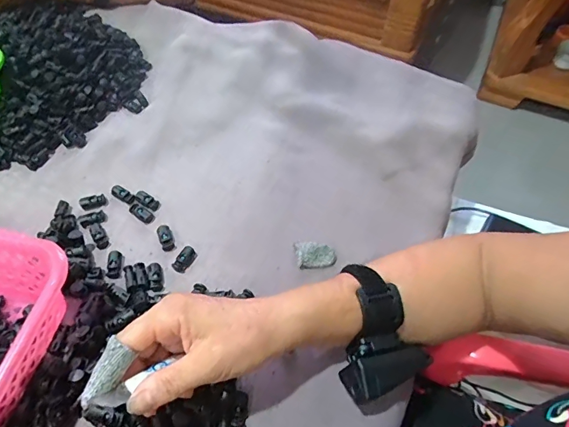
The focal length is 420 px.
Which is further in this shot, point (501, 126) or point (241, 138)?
point (501, 126)

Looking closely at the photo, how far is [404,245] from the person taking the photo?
0.459 m

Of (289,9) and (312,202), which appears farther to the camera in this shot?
(289,9)

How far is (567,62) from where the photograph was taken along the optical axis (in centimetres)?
137.2

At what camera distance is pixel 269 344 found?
30.6cm

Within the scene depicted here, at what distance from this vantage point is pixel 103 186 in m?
0.479

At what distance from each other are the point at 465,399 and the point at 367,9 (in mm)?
1128

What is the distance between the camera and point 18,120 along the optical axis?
0.499 m

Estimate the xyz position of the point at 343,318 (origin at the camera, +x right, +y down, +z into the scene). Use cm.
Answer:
(4.5, 8.1, 33.2)

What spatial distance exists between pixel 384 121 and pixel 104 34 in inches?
17.07

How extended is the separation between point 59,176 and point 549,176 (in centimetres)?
152.0

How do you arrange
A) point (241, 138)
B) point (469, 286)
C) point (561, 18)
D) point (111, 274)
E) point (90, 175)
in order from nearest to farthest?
point (469, 286) < point (111, 274) < point (90, 175) < point (241, 138) < point (561, 18)

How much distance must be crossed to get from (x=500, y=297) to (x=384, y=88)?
1.079 ft

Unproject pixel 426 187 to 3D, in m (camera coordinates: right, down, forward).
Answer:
(0.164, -0.030, 0.507)

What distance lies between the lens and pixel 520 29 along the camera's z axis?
1263 mm

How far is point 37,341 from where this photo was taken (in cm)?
33.8

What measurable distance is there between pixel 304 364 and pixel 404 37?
116.9 cm

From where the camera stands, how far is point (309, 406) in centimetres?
36.5

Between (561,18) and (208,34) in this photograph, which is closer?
(208,34)

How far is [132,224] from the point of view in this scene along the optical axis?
0.455m

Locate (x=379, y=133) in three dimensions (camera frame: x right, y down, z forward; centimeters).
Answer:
(11.5, -9.8, 52.4)

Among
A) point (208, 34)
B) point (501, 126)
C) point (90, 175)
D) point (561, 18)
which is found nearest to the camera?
point (90, 175)

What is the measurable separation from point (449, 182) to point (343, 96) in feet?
0.588
